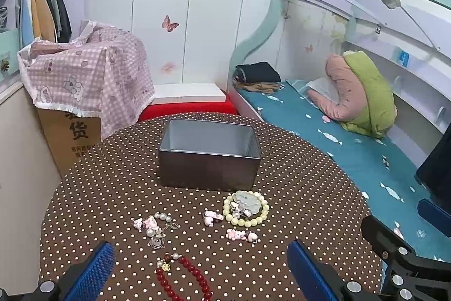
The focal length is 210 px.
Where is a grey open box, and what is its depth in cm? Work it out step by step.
Pixel: (209, 157)
Edge pixels: (158, 151), (260, 159)
Span in pixels = sqrt((260 - 158)**2 + (159 - 151)**2) = 102 px
True span ~ 14.4 cm
Distance = focal length * true span / span in pixels = 210 * 14.4 / 102 = 29.6 cm
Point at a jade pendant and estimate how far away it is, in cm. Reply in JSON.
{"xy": [248, 201], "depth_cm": 30.9}
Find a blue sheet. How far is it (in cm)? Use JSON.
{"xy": [357, 157], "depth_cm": 99.5}
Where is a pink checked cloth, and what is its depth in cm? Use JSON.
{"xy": [88, 79], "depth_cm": 74.5}
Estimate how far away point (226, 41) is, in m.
1.430
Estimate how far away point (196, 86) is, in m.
1.575
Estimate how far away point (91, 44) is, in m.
0.829
